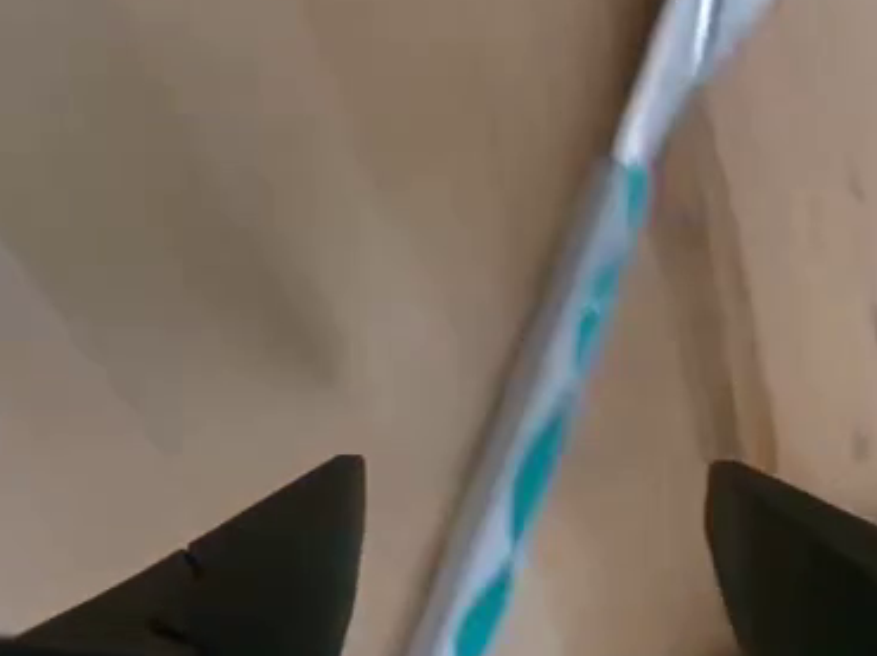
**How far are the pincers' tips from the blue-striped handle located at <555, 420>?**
The straight-line distance between the gripper tips and the blue-striped handle located at <555, 420> is 3.1 centimetres.

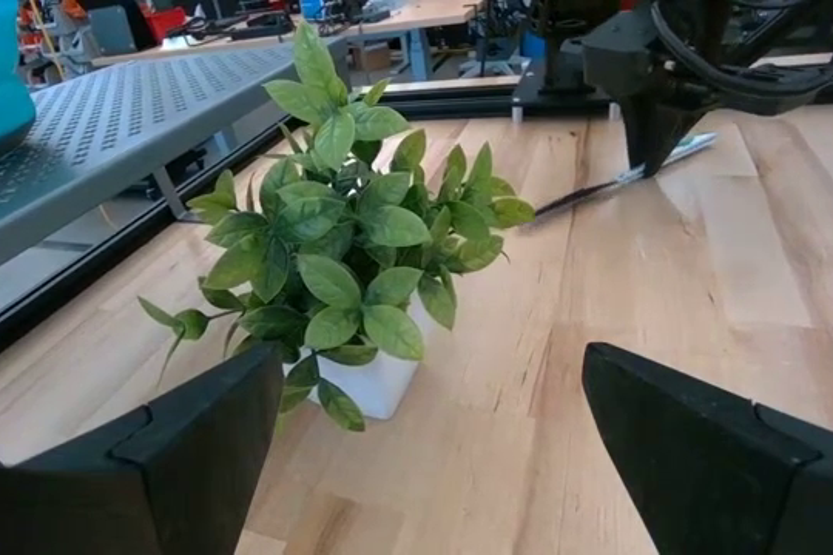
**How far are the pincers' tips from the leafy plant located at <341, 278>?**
The straight-line distance between the gripper tips and the leafy plant located at <341, 278> is 7.5 centimetres.

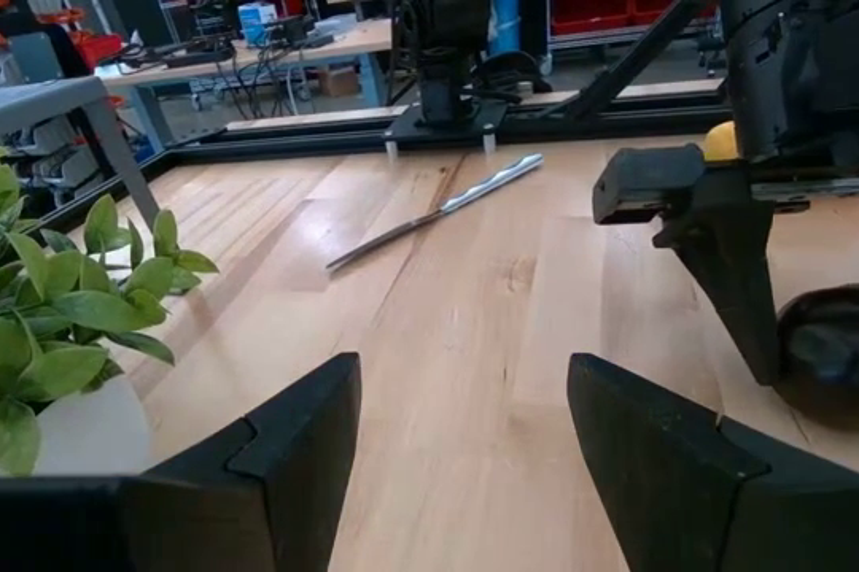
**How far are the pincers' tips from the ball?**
The straight-line distance between the gripper tips and the ball is 17.2 centimetres.

